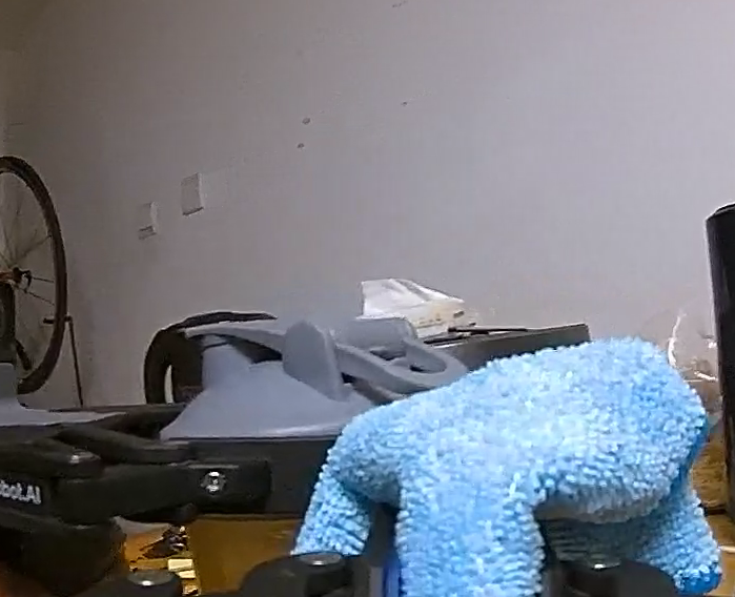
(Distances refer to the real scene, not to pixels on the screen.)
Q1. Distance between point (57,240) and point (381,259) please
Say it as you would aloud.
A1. One hundred four centimetres.

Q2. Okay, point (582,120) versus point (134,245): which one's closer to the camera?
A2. Point (582,120).

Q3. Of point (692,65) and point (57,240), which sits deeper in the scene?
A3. Point (57,240).

